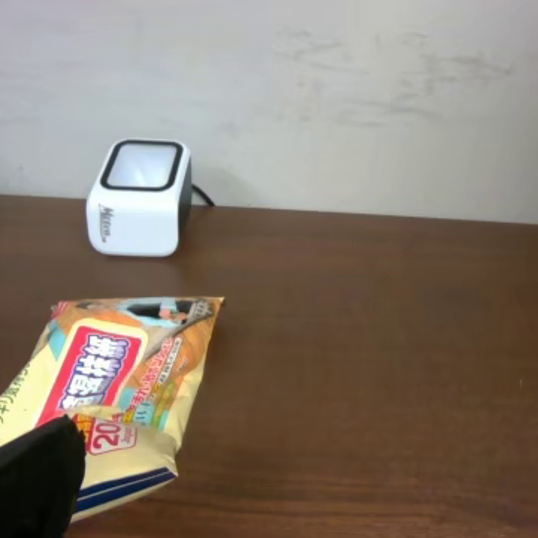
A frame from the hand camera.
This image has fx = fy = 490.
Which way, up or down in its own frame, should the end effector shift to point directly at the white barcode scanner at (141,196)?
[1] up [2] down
2
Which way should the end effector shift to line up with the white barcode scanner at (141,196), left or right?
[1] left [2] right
1
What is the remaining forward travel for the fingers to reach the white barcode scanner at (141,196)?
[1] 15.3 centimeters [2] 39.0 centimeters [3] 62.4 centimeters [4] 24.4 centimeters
2
